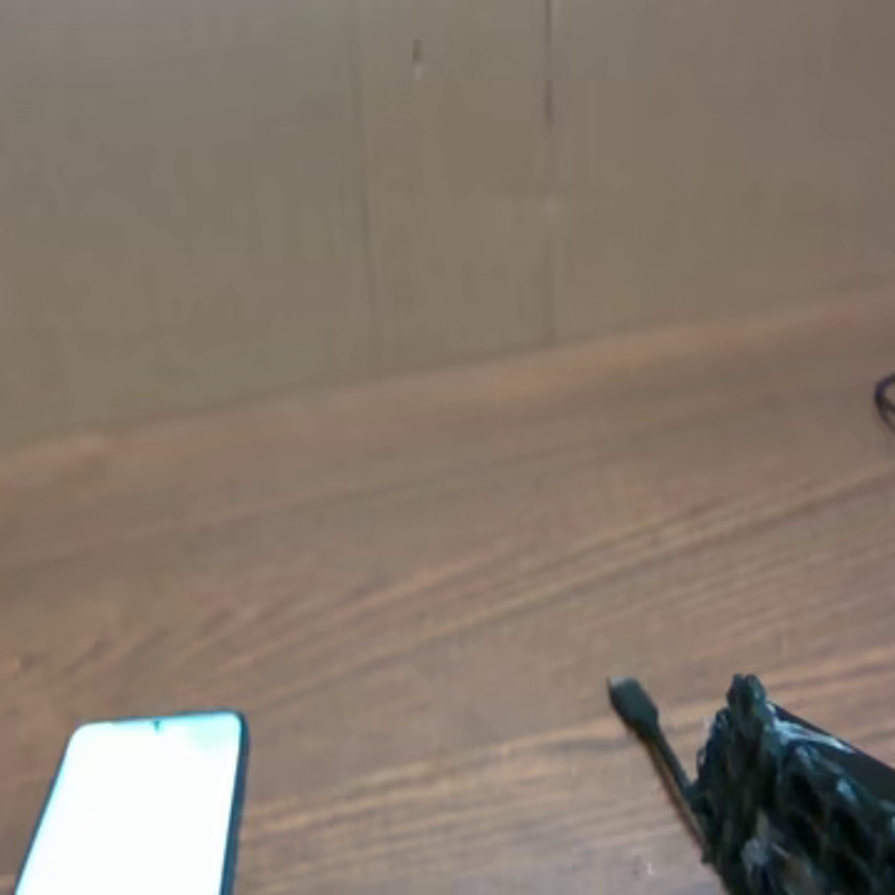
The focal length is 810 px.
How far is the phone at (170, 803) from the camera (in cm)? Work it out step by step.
True span ≈ 7.6 cm
Edge pixels: (48, 803), (242, 803)
Apparent span = 242 - 48 = 194 px
Depth = focal length * true span / apparent span = 810 * 7.6 / 194 = 31.7 cm
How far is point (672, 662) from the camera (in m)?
0.34
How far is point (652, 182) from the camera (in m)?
0.63
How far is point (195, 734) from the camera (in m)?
0.33
